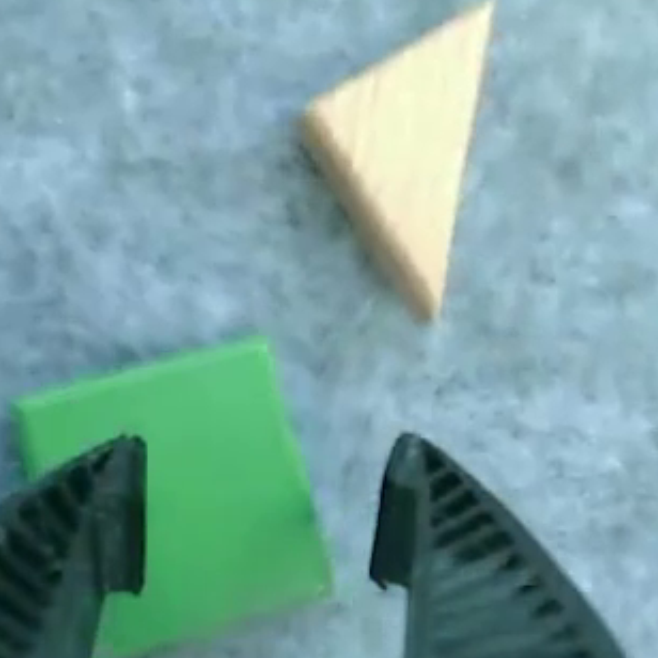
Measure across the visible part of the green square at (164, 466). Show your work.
Actual span: about 3.6 cm
Edges: (136, 367), (213, 634)
Span in the image = sqrt((213 - 136)^2 + (634 - 367)^2) = 278 px
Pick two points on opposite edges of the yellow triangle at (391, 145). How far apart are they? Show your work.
Actual span: about 2.3 cm
Edges: (302, 130), (464, 159)
Span in the image = sqrt((464 - 302)^2 + (159 - 130)^2) = 165 px
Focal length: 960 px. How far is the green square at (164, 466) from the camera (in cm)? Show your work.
Distance = focal length * actual span / span in the image = 960 * 3.6 / 278 = 12.4 cm
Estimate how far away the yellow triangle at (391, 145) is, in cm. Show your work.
Distance = focal length * actual span / span in the image = 960 * 2.3 / 165 = 13.4 cm
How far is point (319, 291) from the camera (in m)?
0.140
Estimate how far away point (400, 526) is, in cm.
11.1
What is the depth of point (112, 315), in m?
0.135
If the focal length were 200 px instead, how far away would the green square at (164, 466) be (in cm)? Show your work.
Distance = focal length * actual span / span in the image = 200 * 3.6 / 278 = 2.6 cm
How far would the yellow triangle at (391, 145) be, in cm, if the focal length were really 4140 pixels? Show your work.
Distance = focal length * actual span / span in the image = 4140 * 2.3 / 165 = 57.7 cm
